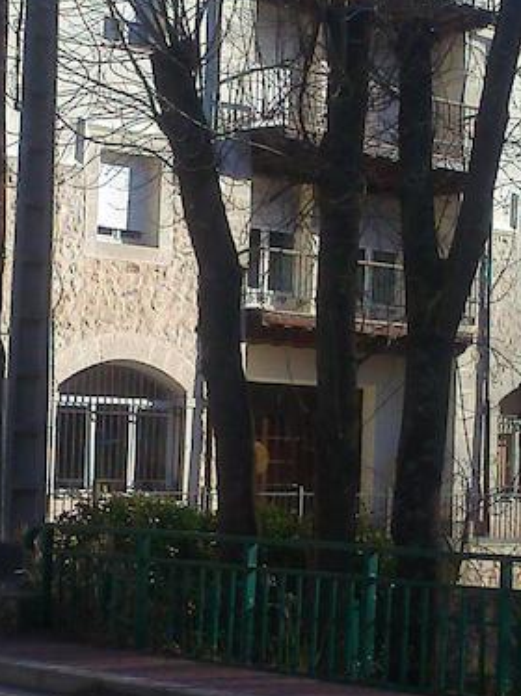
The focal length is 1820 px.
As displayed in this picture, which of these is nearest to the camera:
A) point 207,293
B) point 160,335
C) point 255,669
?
point 255,669

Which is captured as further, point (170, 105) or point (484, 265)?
point (484, 265)

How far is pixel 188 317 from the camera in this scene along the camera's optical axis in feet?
91.5

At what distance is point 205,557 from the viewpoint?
49.2ft

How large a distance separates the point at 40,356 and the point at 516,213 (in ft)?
62.3

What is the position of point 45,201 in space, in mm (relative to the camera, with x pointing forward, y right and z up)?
(15244, -1808, 1229)

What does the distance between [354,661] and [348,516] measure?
2.79m

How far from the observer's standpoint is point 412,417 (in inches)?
565

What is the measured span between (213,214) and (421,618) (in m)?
4.63

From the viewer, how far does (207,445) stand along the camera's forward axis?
27.7m

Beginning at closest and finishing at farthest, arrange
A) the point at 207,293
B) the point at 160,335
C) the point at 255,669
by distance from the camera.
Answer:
the point at 255,669 < the point at 207,293 < the point at 160,335

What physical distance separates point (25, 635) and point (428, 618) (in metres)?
4.10

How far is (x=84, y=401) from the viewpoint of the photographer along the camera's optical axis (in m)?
27.0

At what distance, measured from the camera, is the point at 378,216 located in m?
29.3

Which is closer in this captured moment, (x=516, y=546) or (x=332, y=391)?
(x=332, y=391)

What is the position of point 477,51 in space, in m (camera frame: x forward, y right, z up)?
(27.98, 3.29, 4.52)

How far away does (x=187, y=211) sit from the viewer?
15.4 metres

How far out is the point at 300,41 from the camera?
52.3 ft

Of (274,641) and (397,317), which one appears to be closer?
(274,641)

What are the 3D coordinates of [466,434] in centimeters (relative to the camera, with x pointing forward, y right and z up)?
(3162, 355, -150)

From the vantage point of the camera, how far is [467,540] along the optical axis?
27.8m

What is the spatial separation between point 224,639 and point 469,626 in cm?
231

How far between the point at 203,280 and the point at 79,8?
3589mm
